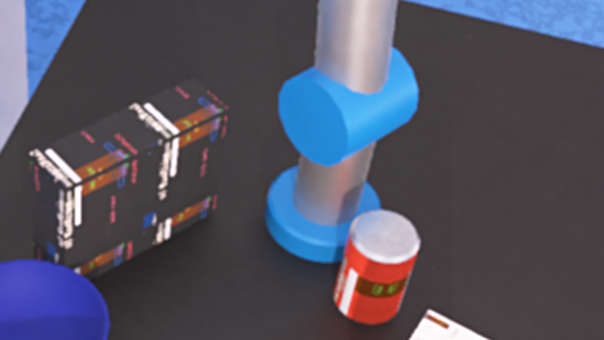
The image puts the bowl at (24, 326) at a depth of 1.20 m.
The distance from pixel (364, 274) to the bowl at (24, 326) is 0.36 m.
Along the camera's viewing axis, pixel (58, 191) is 1.14 m out.
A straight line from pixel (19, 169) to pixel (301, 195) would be 0.33 m long.
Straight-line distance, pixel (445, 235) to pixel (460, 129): 0.19 m.
